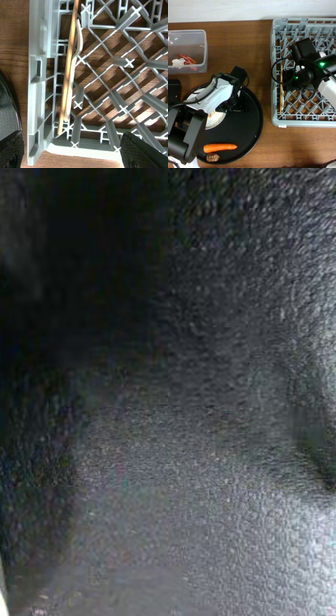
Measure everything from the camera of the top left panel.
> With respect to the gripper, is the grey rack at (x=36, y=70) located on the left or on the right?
Left
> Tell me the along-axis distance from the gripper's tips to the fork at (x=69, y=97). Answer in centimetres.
13.8cm
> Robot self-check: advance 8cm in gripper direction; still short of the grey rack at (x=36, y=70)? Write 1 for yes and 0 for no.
1
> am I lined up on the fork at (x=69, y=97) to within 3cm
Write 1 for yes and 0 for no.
0
